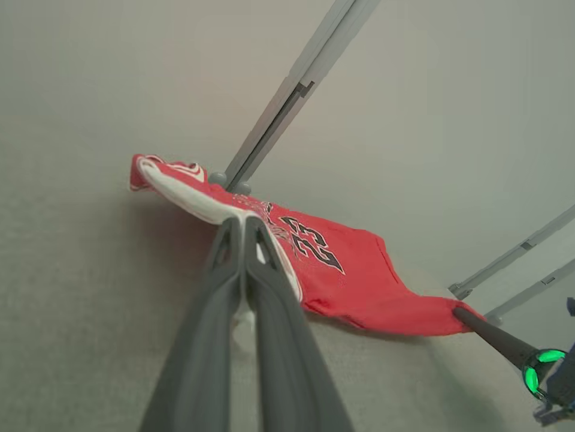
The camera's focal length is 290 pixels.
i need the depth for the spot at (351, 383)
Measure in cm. Roughly 25.6 centimetres from the viewpoint.
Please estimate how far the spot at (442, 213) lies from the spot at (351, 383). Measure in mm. I'd say 783 millimetres.
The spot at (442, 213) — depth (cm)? Estimated at 91.5 centimetres.
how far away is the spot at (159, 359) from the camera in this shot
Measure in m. 0.168 metres or so.
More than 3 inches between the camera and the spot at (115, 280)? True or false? True.
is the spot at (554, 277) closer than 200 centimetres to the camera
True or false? True.
